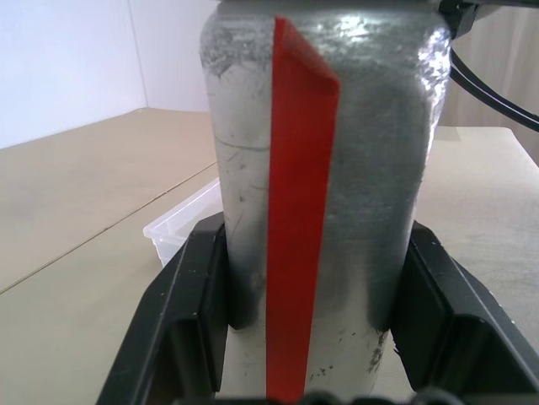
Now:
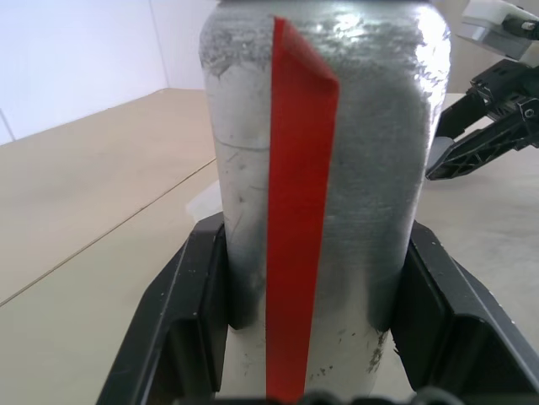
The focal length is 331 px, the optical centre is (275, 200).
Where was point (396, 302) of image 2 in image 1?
on the gripper
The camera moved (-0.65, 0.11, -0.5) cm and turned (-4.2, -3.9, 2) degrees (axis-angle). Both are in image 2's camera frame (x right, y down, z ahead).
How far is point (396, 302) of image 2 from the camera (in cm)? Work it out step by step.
Same point in image 1: it moves with the camera, so can't triangulate
Depth ≈ 7.7 cm
